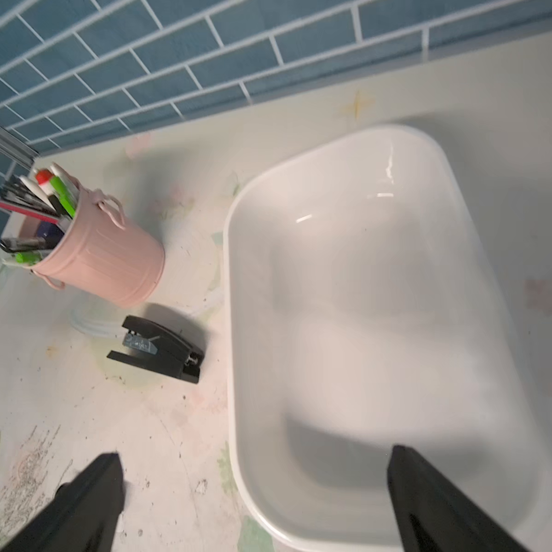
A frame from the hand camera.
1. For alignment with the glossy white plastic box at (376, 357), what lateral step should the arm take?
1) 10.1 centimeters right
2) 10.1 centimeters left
1) 10.1 centimeters right
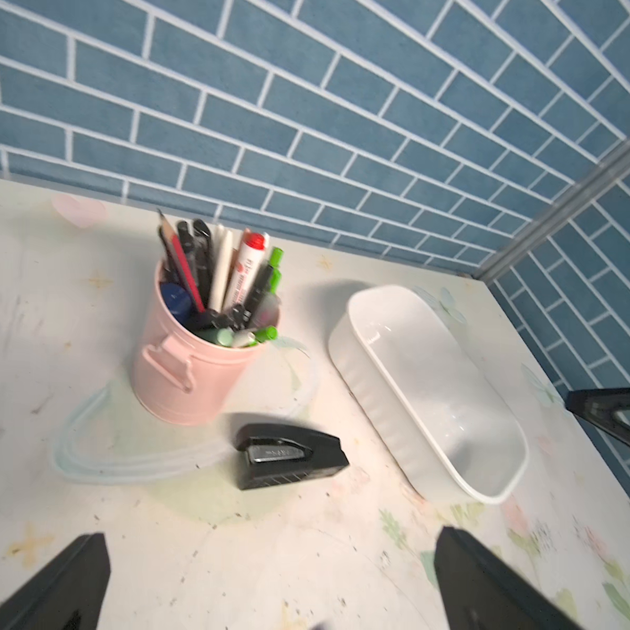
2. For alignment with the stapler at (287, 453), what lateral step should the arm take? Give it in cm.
1.5 centimeters right
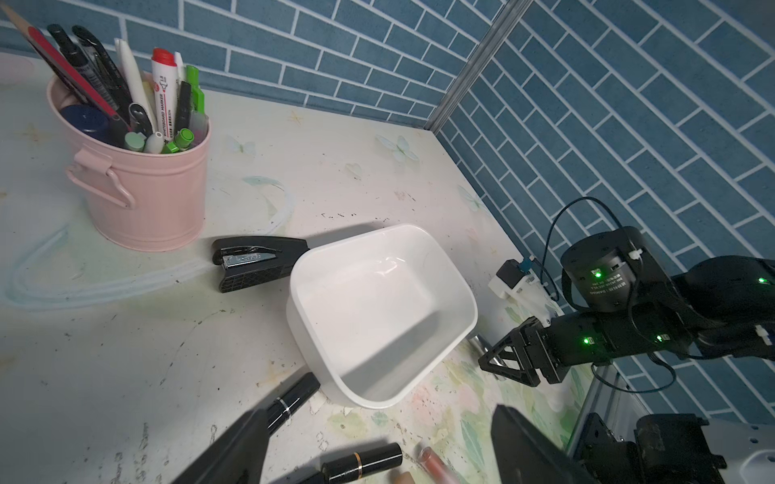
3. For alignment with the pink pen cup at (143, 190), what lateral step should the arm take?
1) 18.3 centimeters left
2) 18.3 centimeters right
1) 18.3 centimeters left
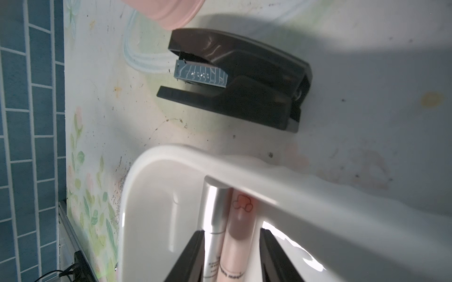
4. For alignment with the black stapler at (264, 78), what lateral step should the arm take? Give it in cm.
1.8 centimeters right
